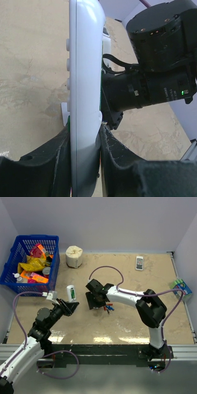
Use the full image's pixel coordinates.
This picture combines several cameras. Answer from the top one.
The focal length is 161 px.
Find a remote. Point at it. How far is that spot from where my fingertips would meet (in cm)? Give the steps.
Where the fingertips would meet: at (87, 126), depth ~ 14.8 cm
Remote: at (84, 82), depth ~ 8.6 cm
Ahead = object depth - fingertip depth = 8.6 - 14.8 = -6.2 cm
Right of the fingertips ~ 0.2 cm
Down from the fingertips ~ -3.4 cm
Straight-line distance = sqrt(ahead**2 + right**2 + down**2) = sqrt((-6.2)**2 + 0.2**2 + (-3.4)**2) = 7.1 cm
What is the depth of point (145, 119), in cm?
54.9
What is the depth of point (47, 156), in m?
0.074
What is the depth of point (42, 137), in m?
0.286
